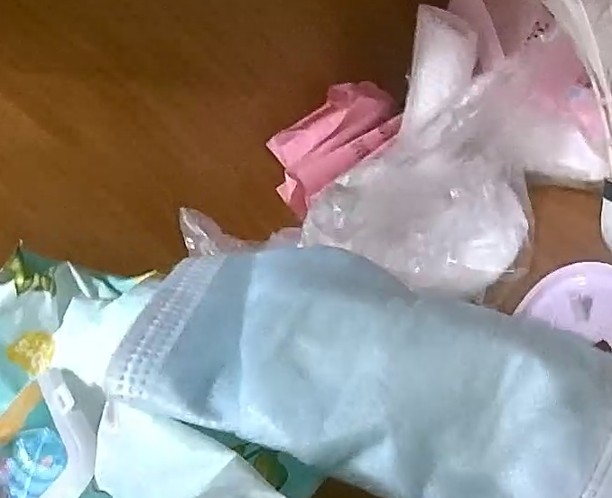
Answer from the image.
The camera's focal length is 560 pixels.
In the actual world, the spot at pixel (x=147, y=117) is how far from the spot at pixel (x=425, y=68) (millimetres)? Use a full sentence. The spot at pixel (x=425, y=68) lies at a distance from the spot at pixel (x=147, y=117) of about 151 millimeters.
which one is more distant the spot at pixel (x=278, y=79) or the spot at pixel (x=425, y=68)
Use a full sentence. Between the spot at pixel (x=278, y=79) and the spot at pixel (x=425, y=68), the more distant from the lens is the spot at pixel (x=278, y=79).
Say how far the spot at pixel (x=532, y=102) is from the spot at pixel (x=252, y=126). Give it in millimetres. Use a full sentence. The actual distance between the spot at pixel (x=532, y=102) and the spot at pixel (x=252, y=126) is close to 160 millimeters.
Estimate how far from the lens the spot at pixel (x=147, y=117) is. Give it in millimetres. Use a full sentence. Judging by eye, the spot at pixel (x=147, y=117) is 294 millimeters from the camera.
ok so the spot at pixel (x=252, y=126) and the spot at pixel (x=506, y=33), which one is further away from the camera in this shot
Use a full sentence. For the spot at pixel (x=252, y=126) versus the spot at pixel (x=506, y=33), the deeper object is the spot at pixel (x=252, y=126).
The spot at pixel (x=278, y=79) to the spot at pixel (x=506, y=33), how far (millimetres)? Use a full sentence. The straight-line distance between the spot at pixel (x=278, y=79) and the spot at pixel (x=506, y=33) is 135 millimeters.
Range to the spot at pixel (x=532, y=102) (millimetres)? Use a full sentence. Relative to the camera, the spot at pixel (x=532, y=102) sits at a depth of 199 millimeters.
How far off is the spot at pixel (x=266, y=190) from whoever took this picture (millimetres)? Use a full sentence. Relative to the camera, the spot at pixel (x=266, y=190) sits at a depth of 322 millimeters.
